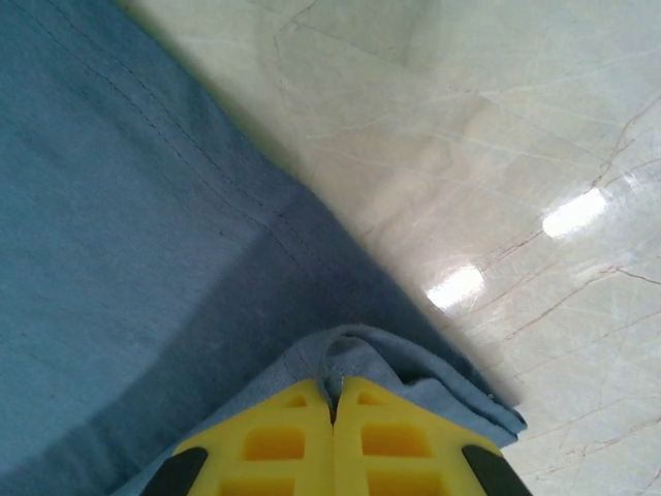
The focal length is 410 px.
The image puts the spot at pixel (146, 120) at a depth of 4.4 inches.
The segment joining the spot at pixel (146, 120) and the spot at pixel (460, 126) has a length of 3.3 inches.
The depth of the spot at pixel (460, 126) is 4.1 inches.
